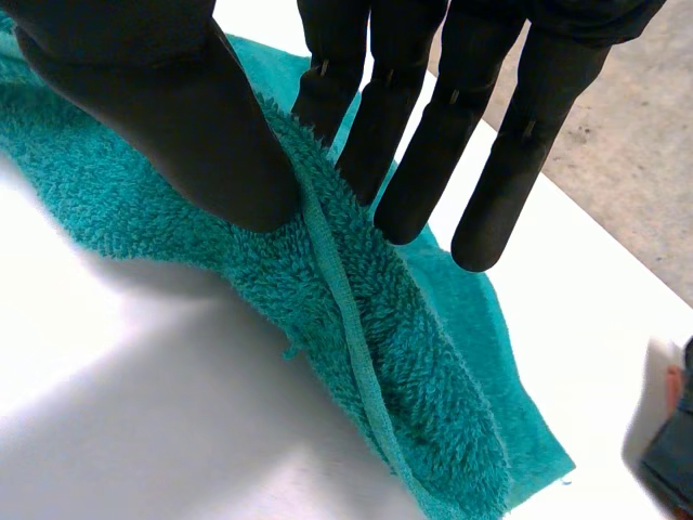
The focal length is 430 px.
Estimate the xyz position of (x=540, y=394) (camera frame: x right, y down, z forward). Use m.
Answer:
(0.120, 0.084, 0.256)

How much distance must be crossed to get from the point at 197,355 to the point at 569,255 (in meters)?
0.402

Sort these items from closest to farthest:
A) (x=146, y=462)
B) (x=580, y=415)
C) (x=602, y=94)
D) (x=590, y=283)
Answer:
(x=146, y=462), (x=580, y=415), (x=590, y=283), (x=602, y=94)

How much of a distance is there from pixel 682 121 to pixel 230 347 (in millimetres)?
602

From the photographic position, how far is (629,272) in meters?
0.508

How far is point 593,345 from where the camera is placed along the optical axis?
0.333 metres

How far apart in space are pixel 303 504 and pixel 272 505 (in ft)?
0.038

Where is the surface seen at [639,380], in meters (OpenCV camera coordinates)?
(0.233, 0.098, 0.331)

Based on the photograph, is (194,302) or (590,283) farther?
(590,283)

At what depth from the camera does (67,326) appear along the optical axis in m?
0.147

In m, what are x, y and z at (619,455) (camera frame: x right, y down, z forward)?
(0.168, 0.121, 0.256)

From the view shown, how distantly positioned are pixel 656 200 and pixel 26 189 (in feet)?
2.149

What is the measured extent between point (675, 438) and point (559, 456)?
78mm

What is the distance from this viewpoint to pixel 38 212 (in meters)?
0.164

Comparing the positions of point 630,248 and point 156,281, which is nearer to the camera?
point 156,281

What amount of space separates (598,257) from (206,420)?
478mm

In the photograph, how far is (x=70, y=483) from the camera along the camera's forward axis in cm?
12.3

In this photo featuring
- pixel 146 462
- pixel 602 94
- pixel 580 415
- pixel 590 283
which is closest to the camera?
pixel 146 462

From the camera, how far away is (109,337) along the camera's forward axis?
152mm

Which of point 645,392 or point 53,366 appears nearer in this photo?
point 53,366

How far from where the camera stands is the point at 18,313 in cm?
14.2

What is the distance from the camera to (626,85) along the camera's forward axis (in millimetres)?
530

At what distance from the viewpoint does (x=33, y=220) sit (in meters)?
0.161
